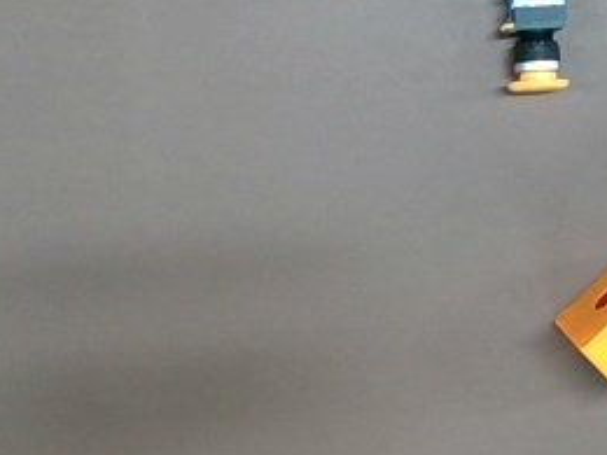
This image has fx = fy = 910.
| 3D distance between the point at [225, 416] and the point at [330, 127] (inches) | 8.5 |
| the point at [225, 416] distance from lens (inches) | 25.1 |
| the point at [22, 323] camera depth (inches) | 25.0 |
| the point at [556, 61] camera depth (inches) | 22.1 |
